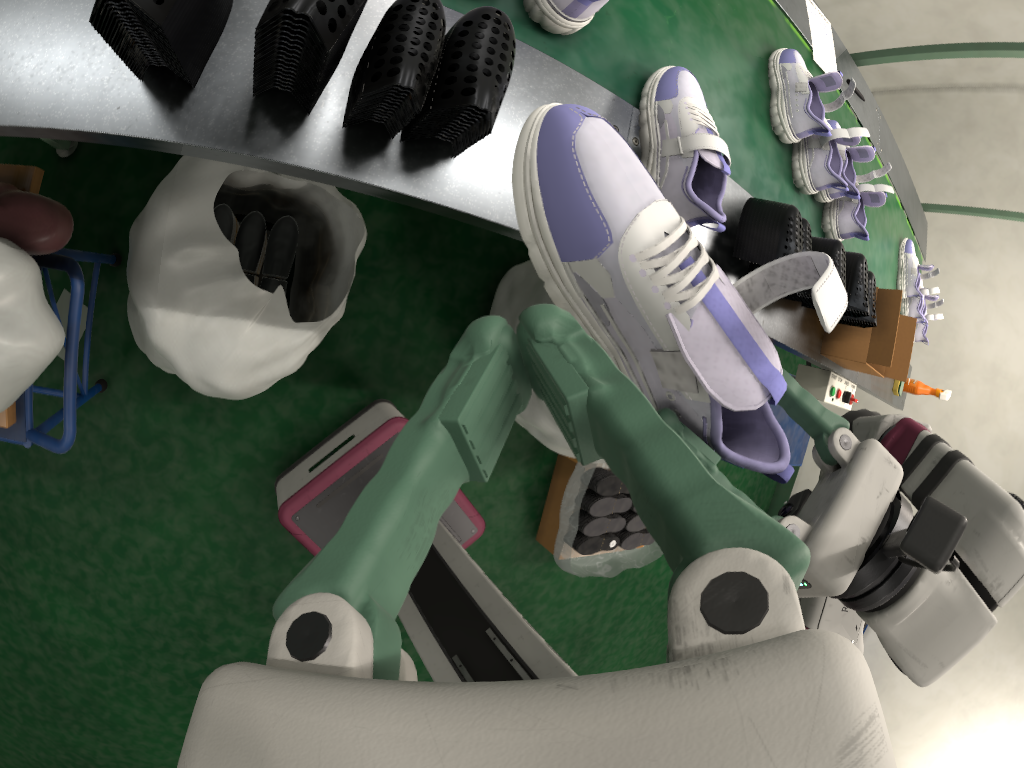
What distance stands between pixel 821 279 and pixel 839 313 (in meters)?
0.018

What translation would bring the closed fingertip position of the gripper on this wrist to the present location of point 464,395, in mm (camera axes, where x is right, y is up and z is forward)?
(-15, -13, -30)

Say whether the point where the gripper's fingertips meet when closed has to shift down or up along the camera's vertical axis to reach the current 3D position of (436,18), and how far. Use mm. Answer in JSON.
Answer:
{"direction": "up", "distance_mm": 248}

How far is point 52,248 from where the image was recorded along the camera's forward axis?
0.372 m

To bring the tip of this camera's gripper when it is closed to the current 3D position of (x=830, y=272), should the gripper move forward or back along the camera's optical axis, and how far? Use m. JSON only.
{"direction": "forward", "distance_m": 0.018}

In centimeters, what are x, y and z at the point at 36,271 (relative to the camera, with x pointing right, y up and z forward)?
(-61.7, 14.6, 34.7)

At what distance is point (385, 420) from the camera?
3.287ft

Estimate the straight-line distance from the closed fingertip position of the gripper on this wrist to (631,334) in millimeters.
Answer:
88

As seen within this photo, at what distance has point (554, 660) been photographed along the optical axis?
63.6cm

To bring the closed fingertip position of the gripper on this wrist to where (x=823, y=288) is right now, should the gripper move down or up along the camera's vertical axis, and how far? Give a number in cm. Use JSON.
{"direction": "up", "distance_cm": 2.8}

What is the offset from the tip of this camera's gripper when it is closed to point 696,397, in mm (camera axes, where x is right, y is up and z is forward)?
(82, -16, 65)

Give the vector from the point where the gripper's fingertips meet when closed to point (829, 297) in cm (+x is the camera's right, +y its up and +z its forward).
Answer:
(12.5, 2.5, 1.6)

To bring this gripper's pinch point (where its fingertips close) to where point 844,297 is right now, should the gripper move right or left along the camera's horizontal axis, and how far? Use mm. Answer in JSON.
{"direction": "right", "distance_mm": 139}

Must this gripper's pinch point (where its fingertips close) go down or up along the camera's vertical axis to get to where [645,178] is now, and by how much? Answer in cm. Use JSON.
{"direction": "up", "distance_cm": 7.9}

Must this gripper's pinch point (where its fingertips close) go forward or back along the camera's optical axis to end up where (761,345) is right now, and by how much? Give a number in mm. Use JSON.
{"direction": "forward", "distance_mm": 54}

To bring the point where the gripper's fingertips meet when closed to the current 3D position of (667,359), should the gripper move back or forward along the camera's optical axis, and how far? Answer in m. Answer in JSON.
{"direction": "forward", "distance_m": 0.063}

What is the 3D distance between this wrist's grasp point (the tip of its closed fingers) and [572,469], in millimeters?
1386

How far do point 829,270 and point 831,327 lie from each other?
0.081 ft

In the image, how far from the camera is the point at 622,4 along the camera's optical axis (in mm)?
412

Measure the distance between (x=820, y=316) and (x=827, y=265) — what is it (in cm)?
4.1
